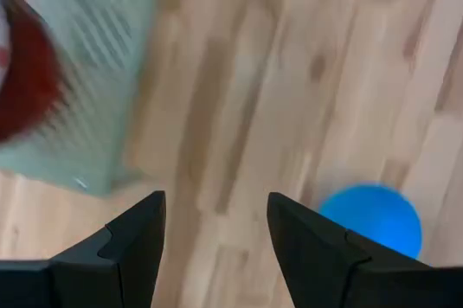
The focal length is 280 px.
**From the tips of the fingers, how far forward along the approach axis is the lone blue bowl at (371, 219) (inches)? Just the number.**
8.3

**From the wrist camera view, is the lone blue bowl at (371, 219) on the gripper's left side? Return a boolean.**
false

